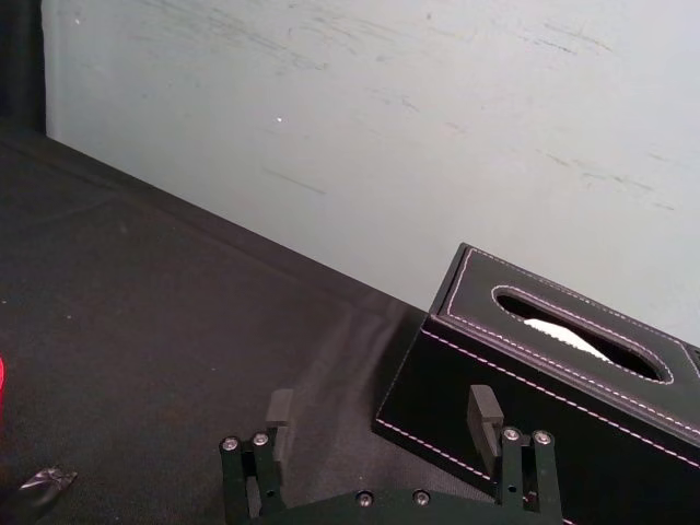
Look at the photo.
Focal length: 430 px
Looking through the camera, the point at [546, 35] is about 21 inches away.
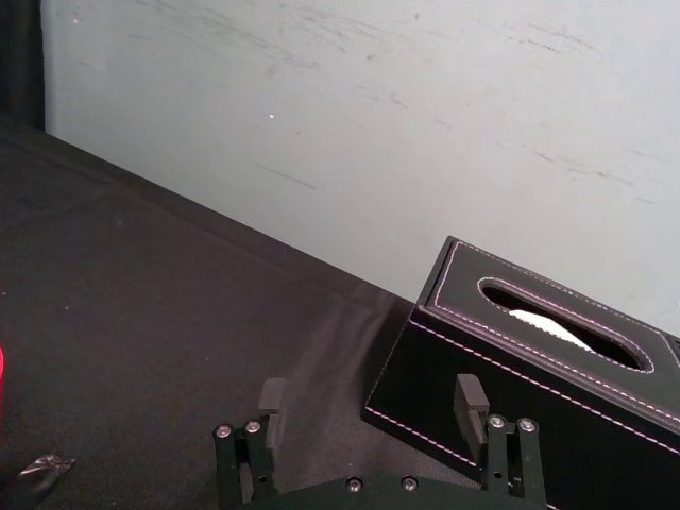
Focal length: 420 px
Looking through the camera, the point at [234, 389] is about 10 inches away.
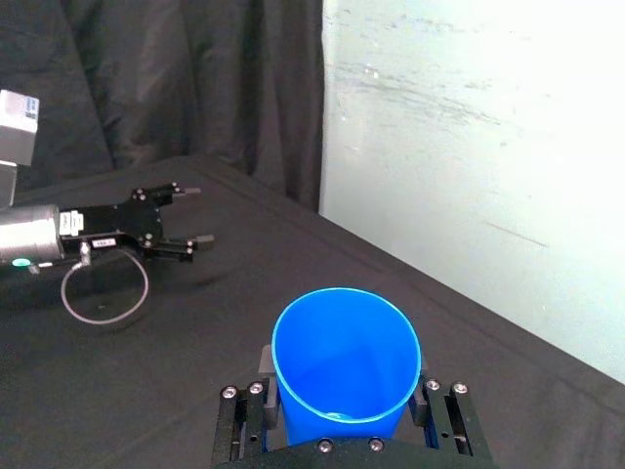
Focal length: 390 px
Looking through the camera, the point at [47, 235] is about 15 inches away.
